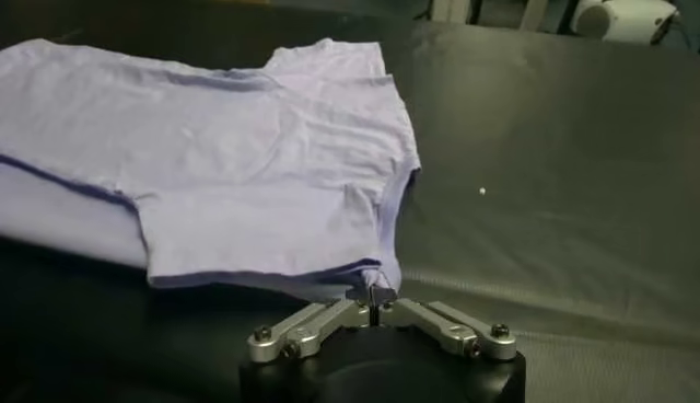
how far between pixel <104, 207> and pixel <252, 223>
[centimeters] 12.8 cm
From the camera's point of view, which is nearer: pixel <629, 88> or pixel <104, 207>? pixel <104, 207>
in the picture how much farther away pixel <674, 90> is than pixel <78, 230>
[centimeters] 17.7 cm
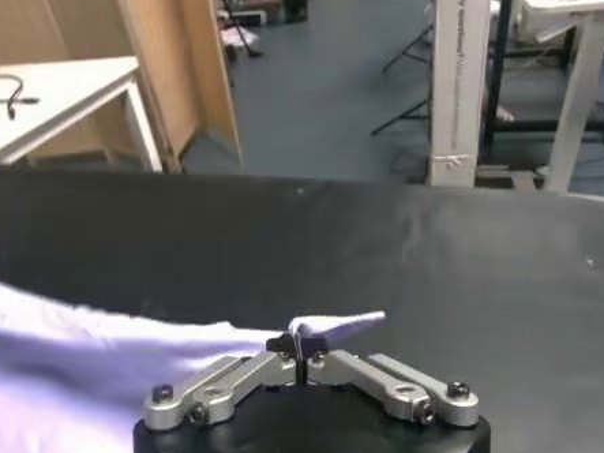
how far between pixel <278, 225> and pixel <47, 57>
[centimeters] 223.5 cm
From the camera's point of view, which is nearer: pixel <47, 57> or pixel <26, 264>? pixel <26, 264>
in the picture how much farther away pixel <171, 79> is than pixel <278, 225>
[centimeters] 169.6 cm
